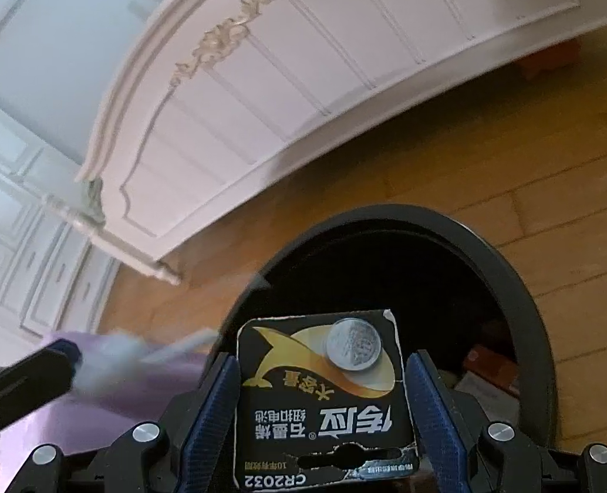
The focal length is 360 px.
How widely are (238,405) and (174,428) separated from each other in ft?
0.124

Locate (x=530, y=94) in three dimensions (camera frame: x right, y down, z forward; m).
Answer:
(0.586, -0.414, 0.756)

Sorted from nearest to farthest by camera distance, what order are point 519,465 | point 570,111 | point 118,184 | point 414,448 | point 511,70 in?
point 519,465 → point 414,448 → point 570,111 → point 511,70 → point 118,184

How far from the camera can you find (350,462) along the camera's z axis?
0.312 feet

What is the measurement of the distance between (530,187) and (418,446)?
0.732 meters

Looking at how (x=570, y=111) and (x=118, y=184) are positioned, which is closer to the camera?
(x=570, y=111)

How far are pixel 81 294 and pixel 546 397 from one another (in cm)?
259.6

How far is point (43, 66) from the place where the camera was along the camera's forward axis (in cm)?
203.1

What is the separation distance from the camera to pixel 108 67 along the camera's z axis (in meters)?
2.320

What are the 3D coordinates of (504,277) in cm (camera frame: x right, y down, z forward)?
(9.3, 1.3, 14.8)

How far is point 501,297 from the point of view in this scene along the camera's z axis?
5.67 inches

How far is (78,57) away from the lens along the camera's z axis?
2.164m

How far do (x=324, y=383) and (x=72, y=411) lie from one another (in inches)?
8.54

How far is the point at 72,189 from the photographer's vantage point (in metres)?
2.321

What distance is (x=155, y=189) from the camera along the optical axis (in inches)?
43.56

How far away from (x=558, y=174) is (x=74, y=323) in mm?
2570

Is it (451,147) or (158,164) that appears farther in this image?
(158,164)

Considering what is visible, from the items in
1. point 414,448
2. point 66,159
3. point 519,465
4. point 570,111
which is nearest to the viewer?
point 519,465

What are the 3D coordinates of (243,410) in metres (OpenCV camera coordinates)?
(-0.020, 0.054, 0.110)

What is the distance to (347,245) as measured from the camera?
0.265 m

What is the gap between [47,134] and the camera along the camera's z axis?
7.355 feet

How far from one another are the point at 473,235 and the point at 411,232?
0.163 feet

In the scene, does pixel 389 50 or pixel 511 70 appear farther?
pixel 511 70
